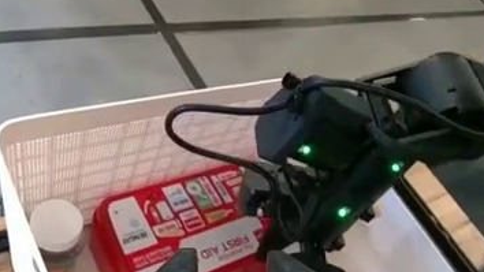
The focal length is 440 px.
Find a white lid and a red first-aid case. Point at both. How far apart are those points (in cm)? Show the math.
White lid: at (55, 218), depth ≈ 43.2 cm
Red first-aid case: at (181, 213), depth ≈ 52.3 cm
Gap in the image plane ≈ 11.9 cm
Depth gap = 52.3 − 43.2 = 9.1 cm
Distance = √(gap in the image plane² + depth gap²) = √(11.9² + 9.1²) = 15.0 cm
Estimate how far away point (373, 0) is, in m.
3.377
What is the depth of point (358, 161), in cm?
36.1
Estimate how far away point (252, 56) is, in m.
2.432
